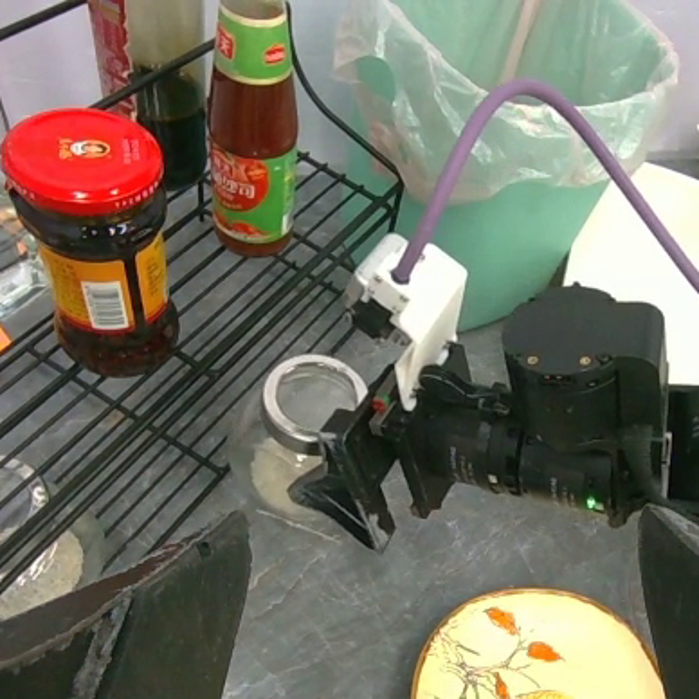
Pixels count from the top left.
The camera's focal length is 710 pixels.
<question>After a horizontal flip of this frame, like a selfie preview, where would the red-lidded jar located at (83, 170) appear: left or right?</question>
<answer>right</answer>
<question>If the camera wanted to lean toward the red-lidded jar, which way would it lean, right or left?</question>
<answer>left</answer>
